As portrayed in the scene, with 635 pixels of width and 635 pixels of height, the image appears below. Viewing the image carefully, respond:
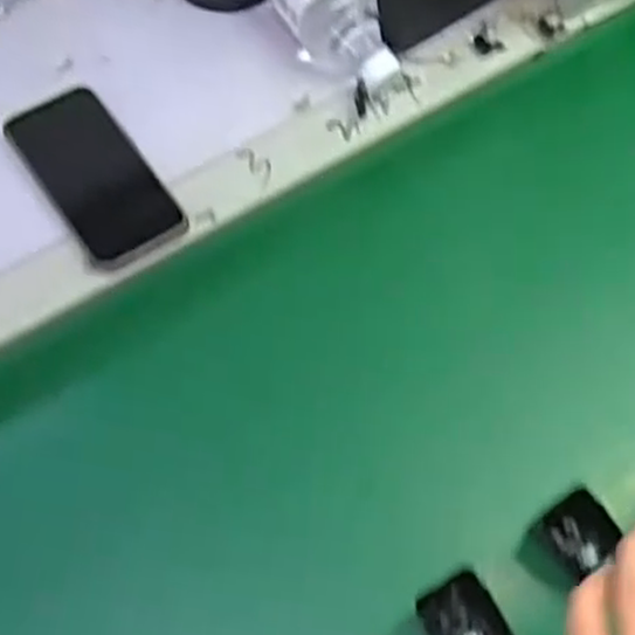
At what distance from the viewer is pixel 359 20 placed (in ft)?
2.320

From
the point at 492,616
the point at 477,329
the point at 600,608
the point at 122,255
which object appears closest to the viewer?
the point at 600,608

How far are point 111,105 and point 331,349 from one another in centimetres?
25.9

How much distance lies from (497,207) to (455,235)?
49mm

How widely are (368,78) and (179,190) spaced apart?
169 millimetres

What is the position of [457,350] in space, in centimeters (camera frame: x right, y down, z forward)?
(13.1, 3.1, 79.3)

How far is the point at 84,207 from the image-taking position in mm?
662

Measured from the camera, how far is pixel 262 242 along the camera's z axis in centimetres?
69.2

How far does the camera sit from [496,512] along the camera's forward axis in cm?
82.9

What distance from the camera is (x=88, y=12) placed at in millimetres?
780

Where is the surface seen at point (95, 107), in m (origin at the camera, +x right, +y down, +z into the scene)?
(-0.170, -0.158, 0.706)

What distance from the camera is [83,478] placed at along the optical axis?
0.761 metres

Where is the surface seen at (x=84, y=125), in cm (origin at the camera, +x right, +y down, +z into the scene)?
(-17.6, -14.2, 69.5)

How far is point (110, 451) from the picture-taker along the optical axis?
0.783 metres

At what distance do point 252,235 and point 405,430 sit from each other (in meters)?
0.235

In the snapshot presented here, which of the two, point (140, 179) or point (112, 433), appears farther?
point (112, 433)

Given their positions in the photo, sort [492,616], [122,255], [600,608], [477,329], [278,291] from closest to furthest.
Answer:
[600,608], [492,616], [122,255], [278,291], [477,329]

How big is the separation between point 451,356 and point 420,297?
6.3 centimetres

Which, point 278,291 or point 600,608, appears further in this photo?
point 278,291

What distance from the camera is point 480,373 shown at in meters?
0.798

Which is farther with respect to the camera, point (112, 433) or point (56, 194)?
point (112, 433)

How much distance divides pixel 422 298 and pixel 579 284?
0.161m

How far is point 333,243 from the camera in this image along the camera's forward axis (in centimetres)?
73.6
